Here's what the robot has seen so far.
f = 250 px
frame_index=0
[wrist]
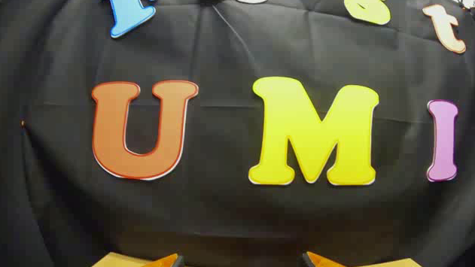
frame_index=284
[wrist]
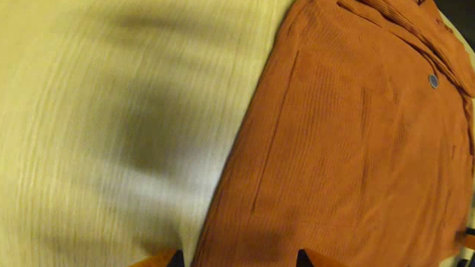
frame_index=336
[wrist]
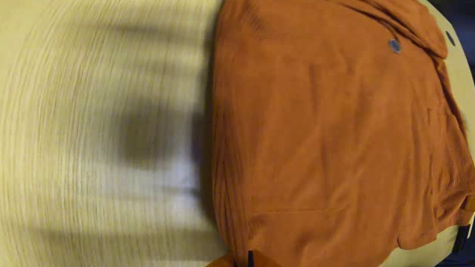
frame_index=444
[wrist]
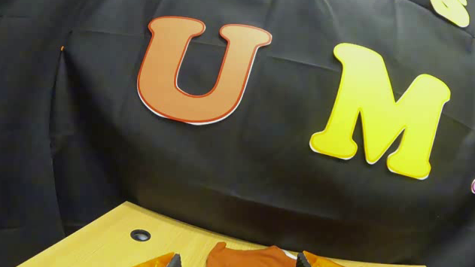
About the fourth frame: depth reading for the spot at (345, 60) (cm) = 50.1
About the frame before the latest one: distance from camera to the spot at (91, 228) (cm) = 14.6
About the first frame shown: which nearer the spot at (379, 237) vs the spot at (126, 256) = spot at (379, 237)
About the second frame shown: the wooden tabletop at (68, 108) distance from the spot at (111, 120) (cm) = 3.9
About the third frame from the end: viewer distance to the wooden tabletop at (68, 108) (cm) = 14.5
